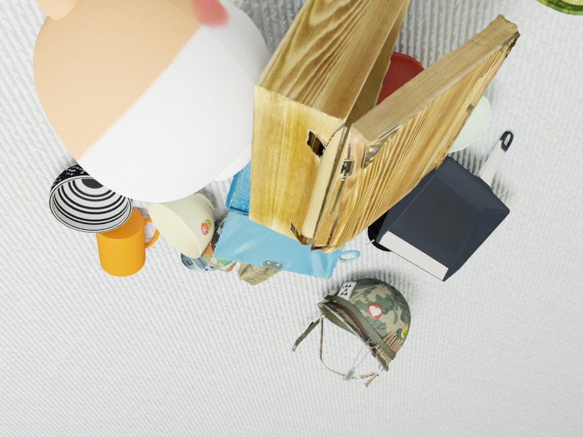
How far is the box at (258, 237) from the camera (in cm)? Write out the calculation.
Opposite edges: (222, 225), (341, 254)
Real span ≈ 20.5 cm
Apparent span = √((341 − 222)² + (254 − 225)²) = 122 px
Focal length ≈ 560 px
Depth = focal length × real span / apparent span = 560 × 20.5 / 122 = 94.1 cm
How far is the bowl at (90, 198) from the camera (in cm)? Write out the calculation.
Opposite edges: (55, 179), (123, 224)
Real span ≈ 12.6 cm
Apparent span = √((123 − 55)² + (224 − 179)²) = 82 px
Depth = focal length × real span / apparent span = 560 × 12.6 / 82 = 86.0 cm
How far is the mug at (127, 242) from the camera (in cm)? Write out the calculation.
Opposite edges: (102, 268), (156, 229)
Real span ≈ 11.4 cm
Apparent span = √((156 − 102)² + (268 − 229)²) = 67 px
Depth = focal length × real span / apparent span = 560 × 11.4 / 67 = 95.3 cm
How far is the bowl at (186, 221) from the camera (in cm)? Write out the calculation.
Opposite edges: (148, 211), (214, 211)
Real span ≈ 11.1 cm
Apparent span = 214 − 148 = 66 px
Depth = focal length × real span / apparent span = 560 × 11.1 / 66 = 94.2 cm
